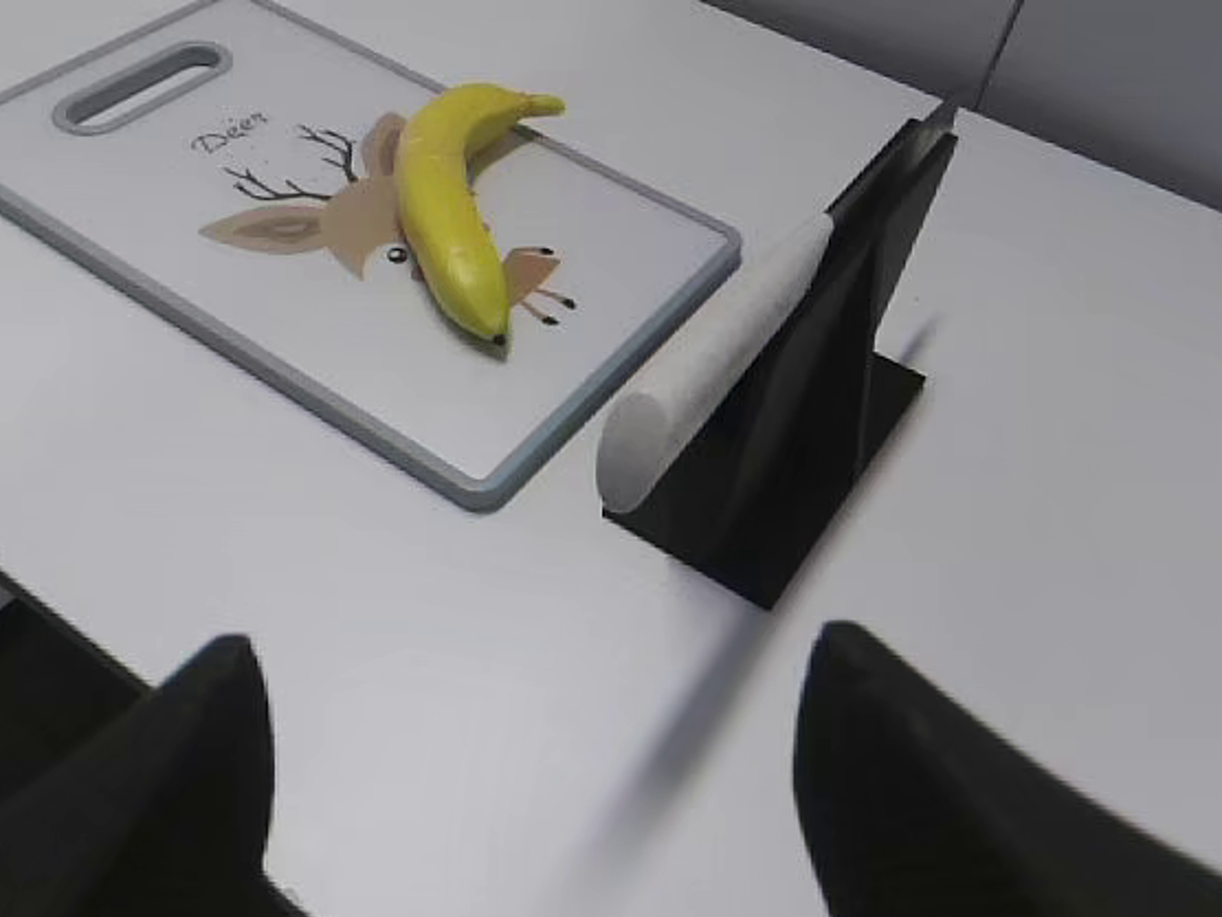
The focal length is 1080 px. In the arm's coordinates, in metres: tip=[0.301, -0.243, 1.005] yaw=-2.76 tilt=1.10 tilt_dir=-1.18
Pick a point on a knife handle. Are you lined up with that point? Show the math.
Knife handle: pixel (715, 363)
Spot straight below the gripper: below the image
Gap right in the image ≈ 0.048 m
Gap up in the image ≈ 0.148 m
Image right, in the arm's axes = (cos(yaw), sin(yaw)) = (cos(-2.76), sin(-2.76)) = (-0.928, -0.372)
Image up, in the arm's axes = (-sin(yaw), cos(yaw)) = (0.372, -0.928)
Move = gap right × image right + gap up × image up = 0.048 × (-0.928, -0.372) + 0.148 × (0.372, -0.928) = (0.011, -0.155) m
Target = tip + move = (0.301, -0.243) + (0.011, -0.155) = (0.312, -0.398) m
Distance to move = √(0.011² + (-0.155)²) = 0.155 m
Lined up (within 0.02 m)? 0.155 ≥ 0.02, so no
